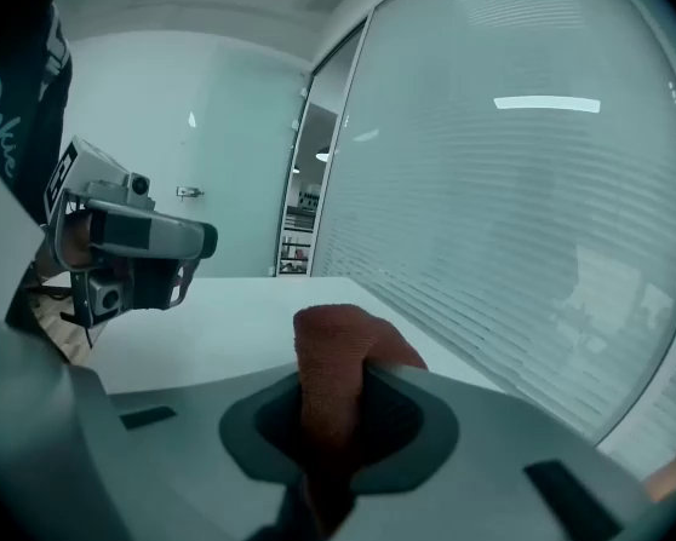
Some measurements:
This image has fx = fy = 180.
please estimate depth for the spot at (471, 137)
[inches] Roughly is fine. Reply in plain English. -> The z-distance from the camera to the spot at (471, 137) is 11 in.
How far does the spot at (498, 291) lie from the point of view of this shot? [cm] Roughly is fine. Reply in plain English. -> Along the camera's viewing axis, the spot at (498, 291) is 27 cm out.
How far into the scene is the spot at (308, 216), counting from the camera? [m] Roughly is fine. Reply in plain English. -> The estimated depth of the spot at (308, 216) from the camera is 2.21 m.
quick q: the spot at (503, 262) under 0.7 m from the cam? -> Yes.
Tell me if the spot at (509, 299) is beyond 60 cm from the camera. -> No.
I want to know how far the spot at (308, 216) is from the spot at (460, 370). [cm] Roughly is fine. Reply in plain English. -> The vector from the spot at (308, 216) to the spot at (460, 370) has a length of 220 cm.
